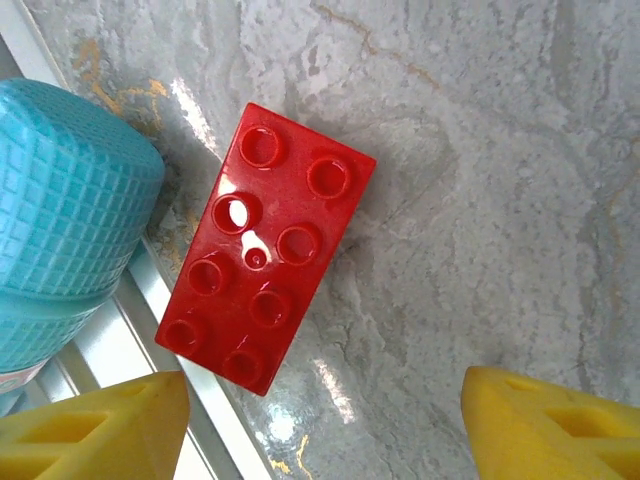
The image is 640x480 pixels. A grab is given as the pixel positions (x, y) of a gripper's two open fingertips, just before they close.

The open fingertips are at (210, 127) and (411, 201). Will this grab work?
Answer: Yes

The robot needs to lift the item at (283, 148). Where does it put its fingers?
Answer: [[180, 204], [364, 293]]

